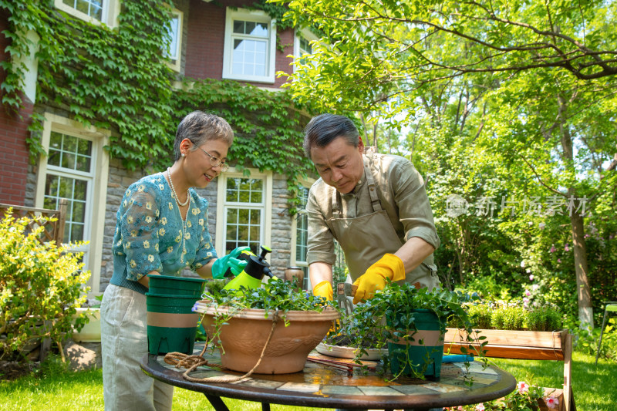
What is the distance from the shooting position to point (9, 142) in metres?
5.72

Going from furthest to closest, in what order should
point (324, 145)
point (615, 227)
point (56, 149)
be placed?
1. point (615, 227)
2. point (56, 149)
3. point (324, 145)

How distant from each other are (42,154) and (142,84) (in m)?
1.93

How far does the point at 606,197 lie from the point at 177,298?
7721 mm

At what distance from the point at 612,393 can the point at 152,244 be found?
4.75 meters

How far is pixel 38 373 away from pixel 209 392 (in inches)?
153

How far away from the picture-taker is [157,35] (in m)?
7.54

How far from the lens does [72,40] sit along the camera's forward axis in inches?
253

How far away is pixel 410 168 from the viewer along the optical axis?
6.57ft

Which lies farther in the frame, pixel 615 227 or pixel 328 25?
pixel 615 227

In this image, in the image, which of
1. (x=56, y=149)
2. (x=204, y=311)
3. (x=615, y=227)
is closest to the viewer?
(x=204, y=311)

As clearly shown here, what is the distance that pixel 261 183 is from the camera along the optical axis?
866cm

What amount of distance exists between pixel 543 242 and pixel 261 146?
18.4 ft

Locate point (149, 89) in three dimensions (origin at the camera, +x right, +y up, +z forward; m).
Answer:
(-2.57, 1.87, 7.36)

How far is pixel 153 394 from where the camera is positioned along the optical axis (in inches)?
76.7

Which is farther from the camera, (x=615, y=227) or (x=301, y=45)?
(x=301, y=45)

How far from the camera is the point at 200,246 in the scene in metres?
2.14

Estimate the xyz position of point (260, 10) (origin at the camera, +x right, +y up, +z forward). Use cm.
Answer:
(-94, 382, 891)

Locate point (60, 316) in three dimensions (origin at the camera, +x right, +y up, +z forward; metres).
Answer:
(-2.32, -1.04, 4.25)

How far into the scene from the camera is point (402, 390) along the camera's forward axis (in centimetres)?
104

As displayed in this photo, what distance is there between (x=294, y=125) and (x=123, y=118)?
3141mm

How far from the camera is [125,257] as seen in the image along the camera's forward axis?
184cm
